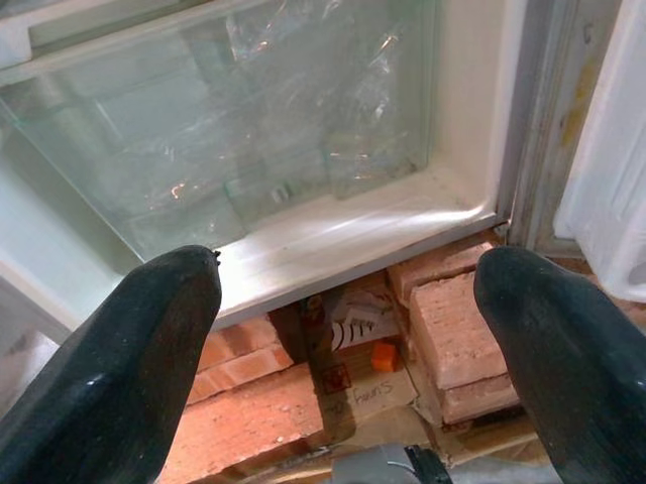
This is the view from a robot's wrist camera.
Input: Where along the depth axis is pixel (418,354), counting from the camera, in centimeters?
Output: Roughly 47.8 centimeters.
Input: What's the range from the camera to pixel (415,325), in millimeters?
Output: 450 millimeters or so.
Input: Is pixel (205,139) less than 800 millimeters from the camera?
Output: yes
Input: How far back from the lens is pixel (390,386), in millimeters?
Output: I'd estimate 547 millimeters.
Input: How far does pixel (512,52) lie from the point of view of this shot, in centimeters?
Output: 29.6 centimeters.
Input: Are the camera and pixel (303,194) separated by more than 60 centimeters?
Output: no
